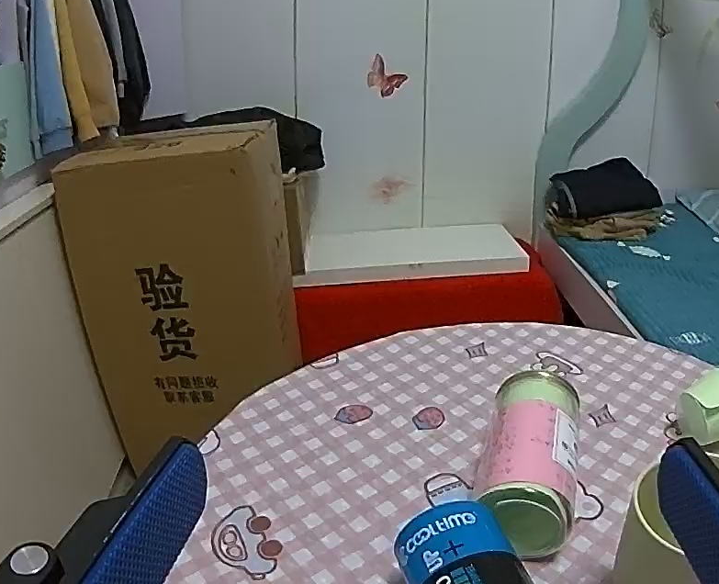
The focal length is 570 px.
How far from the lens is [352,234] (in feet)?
6.071

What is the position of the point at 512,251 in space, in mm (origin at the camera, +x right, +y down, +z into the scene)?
(456, -122, 1649)

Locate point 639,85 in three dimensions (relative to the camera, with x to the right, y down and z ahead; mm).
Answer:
(929, -703, 1659)

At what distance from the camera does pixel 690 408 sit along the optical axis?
1.327ft

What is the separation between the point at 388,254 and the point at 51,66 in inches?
42.00

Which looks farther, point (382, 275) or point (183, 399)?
point (382, 275)

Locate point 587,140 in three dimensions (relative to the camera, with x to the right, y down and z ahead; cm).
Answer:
(75.1, -51.1, 174.0)

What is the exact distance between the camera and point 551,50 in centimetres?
162.9

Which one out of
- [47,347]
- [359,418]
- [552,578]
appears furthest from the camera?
[47,347]

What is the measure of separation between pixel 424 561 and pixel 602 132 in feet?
5.825

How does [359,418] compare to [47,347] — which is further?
[47,347]

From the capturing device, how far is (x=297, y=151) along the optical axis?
5.037 feet

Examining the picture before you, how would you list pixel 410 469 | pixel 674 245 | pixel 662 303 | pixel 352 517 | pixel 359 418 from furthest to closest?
pixel 674 245
pixel 662 303
pixel 359 418
pixel 410 469
pixel 352 517

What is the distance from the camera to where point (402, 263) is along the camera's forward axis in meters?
1.619

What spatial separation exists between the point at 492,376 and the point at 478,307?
1.039 meters

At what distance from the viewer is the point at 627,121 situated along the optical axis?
1711mm

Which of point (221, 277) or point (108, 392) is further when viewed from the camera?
point (108, 392)

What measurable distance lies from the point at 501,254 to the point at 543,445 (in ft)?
4.347

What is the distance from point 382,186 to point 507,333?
1.272 metres

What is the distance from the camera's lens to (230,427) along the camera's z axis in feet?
1.630

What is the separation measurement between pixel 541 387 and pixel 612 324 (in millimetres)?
1010

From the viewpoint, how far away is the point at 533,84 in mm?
1676

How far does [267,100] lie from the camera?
66.57 inches
